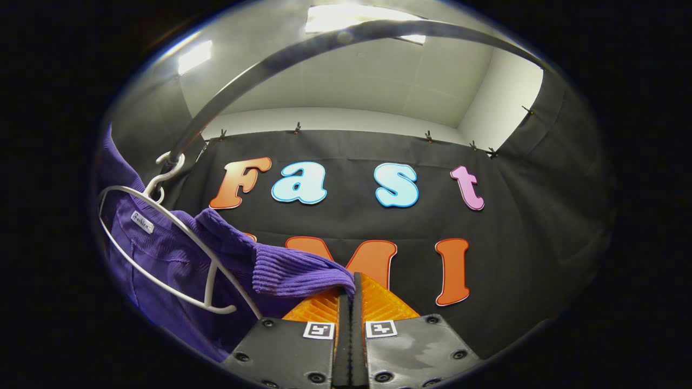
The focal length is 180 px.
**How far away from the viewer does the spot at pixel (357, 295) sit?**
97mm

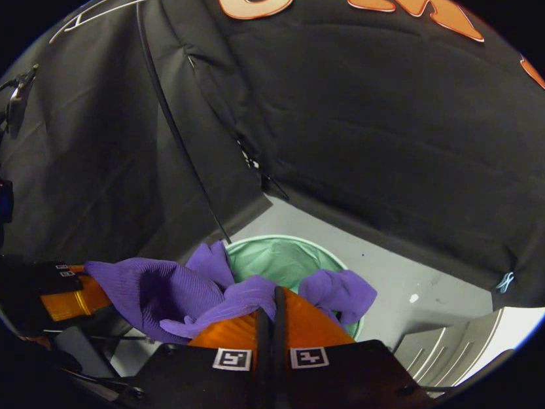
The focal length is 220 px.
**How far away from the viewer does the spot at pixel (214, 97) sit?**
770mm

